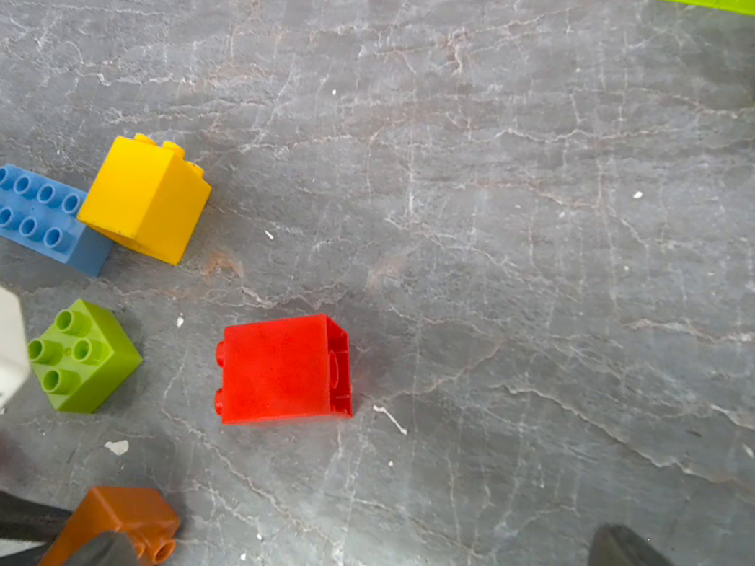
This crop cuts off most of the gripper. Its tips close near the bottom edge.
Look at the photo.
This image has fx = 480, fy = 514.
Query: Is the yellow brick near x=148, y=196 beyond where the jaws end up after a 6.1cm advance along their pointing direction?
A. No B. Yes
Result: B.
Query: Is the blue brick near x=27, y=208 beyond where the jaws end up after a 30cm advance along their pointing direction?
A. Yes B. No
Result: B.
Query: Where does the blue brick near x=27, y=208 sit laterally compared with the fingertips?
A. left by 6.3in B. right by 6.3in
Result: A.
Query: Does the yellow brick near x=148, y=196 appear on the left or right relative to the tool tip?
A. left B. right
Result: A.
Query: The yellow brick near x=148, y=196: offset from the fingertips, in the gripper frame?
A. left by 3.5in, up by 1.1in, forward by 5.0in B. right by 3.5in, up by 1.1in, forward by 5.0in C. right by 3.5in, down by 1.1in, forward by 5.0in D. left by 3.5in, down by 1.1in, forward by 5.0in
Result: A.
